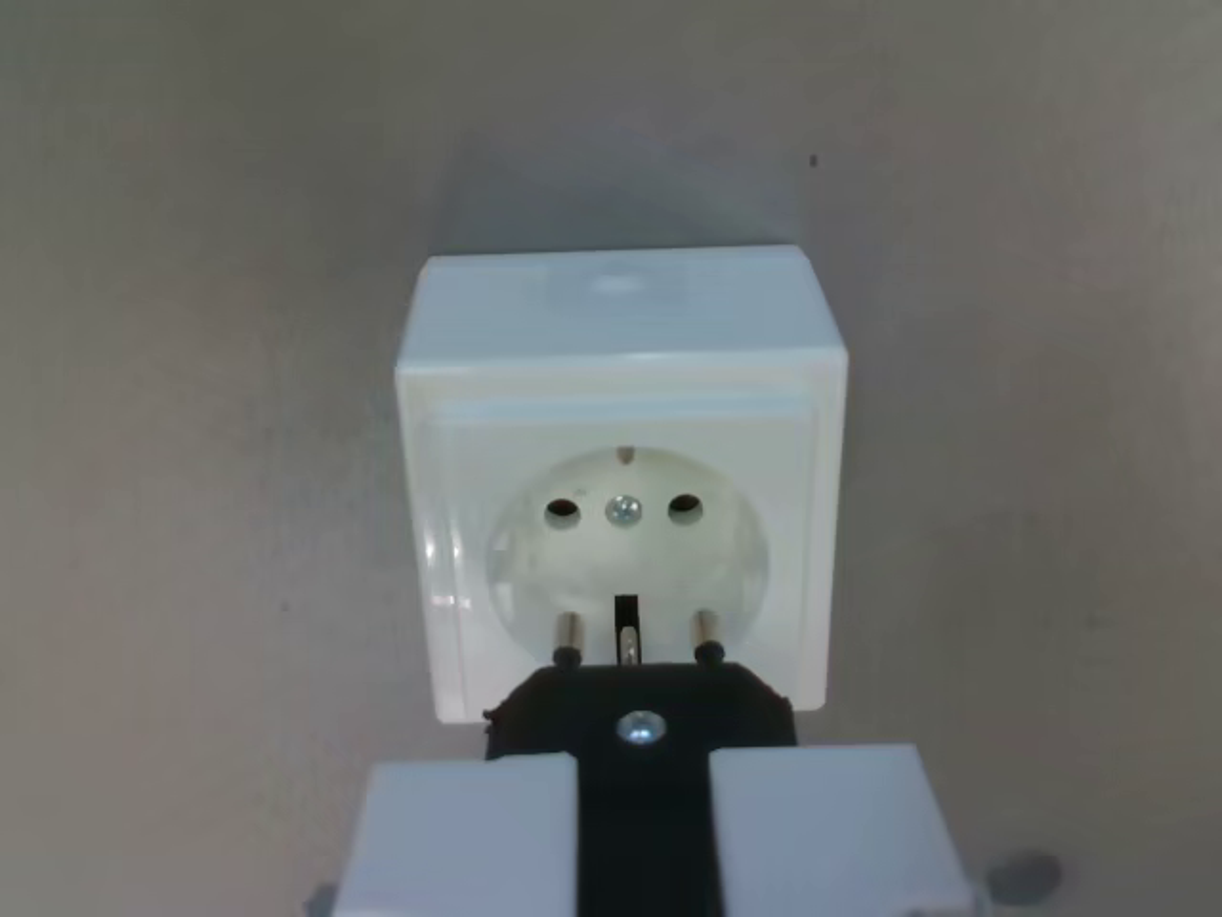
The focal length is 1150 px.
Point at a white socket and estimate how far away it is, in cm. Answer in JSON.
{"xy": [621, 419], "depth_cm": 15.3}
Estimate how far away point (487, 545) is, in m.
0.163
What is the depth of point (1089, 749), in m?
0.246
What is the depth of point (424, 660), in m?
0.230
